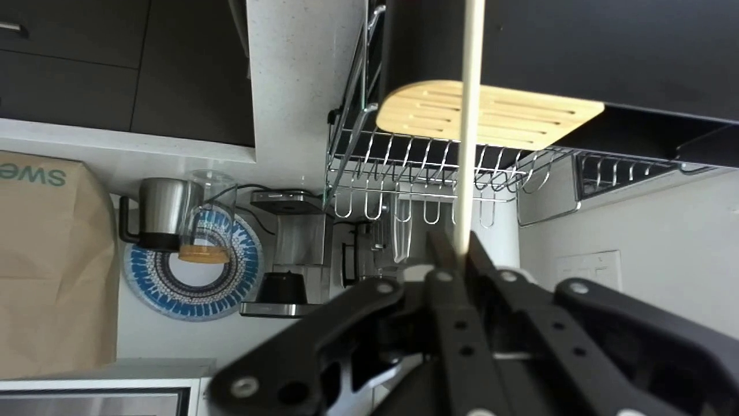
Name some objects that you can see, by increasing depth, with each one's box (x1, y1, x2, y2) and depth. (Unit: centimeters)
1. metal dish rack: [324, 3, 682, 228]; 62.2 cm
2. brown paper bag: [0, 151, 120, 378]; 95.3 cm
3. stainless steel kettle: [119, 177, 203, 252]; 109.8 cm
4. coffee maker: [240, 191, 334, 318]; 117.7 cm
5. glass jar: [178, 170, 237, 264]; 138.6 cm
6. blue patterned placemat: [124, 211, 264, 322]; 139.7 cm

